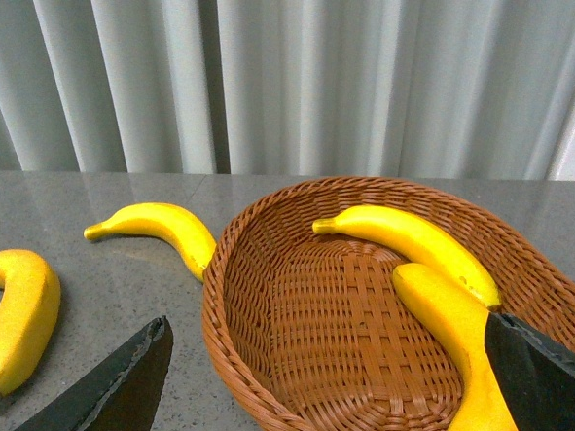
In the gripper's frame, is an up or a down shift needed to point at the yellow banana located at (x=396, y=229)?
Down.

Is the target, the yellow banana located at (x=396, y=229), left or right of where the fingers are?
Right.

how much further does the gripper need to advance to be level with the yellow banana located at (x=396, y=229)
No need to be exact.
262 mm.

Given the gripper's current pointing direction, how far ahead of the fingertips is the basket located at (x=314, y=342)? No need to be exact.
139 mm.

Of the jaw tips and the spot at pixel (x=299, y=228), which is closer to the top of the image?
The spot at pixel (x=299, y=228).

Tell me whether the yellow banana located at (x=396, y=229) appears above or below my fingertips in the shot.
Above.

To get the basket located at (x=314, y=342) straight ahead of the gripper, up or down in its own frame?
Down.

